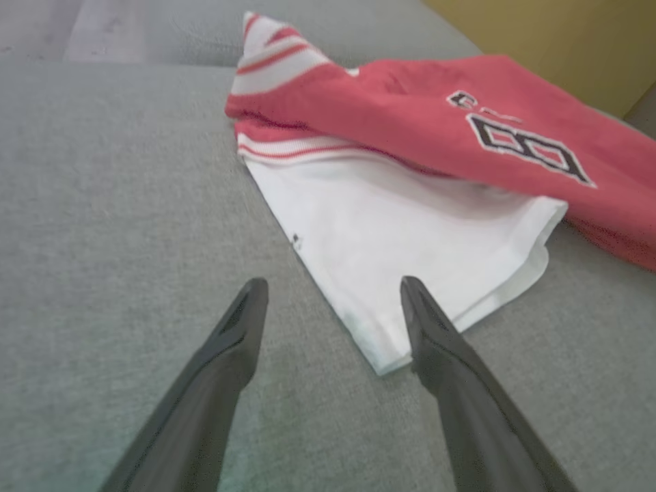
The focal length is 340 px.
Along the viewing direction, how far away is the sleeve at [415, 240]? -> About 16.0 centimetres.
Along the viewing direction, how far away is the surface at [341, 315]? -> About 12.9 centimetres.
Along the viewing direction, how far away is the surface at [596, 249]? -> About 20.2 centimetres.
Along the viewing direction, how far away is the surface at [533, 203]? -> About 15.9 centimetres.
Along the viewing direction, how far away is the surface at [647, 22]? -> About 51.9 centimetres.
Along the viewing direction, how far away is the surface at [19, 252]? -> About 11.8 centimetres.
